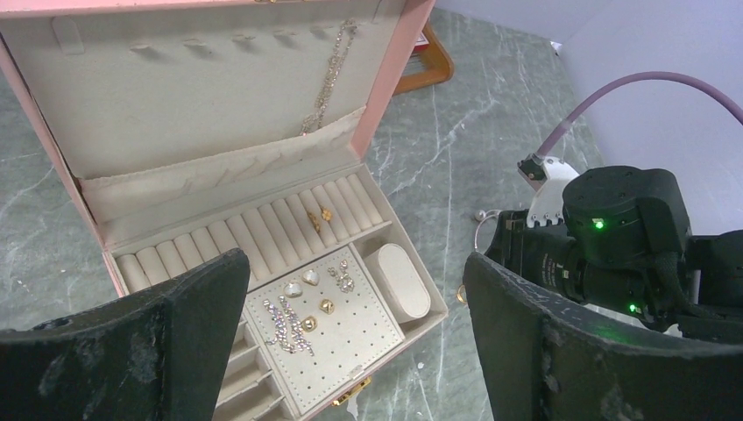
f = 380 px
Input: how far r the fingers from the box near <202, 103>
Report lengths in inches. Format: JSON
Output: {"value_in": 5.9}
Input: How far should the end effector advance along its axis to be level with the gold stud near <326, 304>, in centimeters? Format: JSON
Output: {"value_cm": 5.5}
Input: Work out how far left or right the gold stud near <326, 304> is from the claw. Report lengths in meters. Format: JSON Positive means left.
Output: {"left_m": 0.030}
